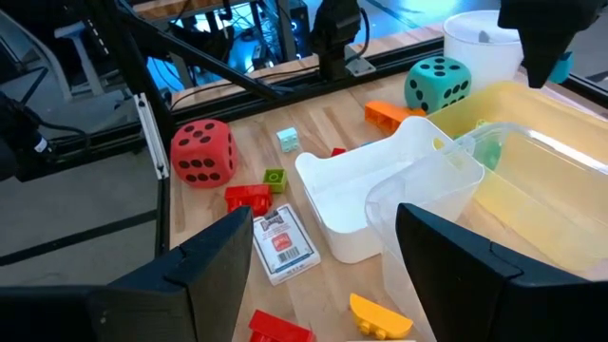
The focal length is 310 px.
closest between the point at (102, 25) and the point at (495, 80): the point at (102, 25)
more distant of the point at (517, 272) / the point at (354, 175): the point at (354, 175)
3D dist the point at (354, 175) to the point at (495, 80): 31.4 centimetres
the point at (554, 75) range from camera: 33.1 centimetres
depth at the point at (478, 44): 49.3 centimetres
the point at (90, 52) distance to camera: 161.3 centimetres
the point at (554, 75) → the point at (478, 44) length: 19.1 centimetres
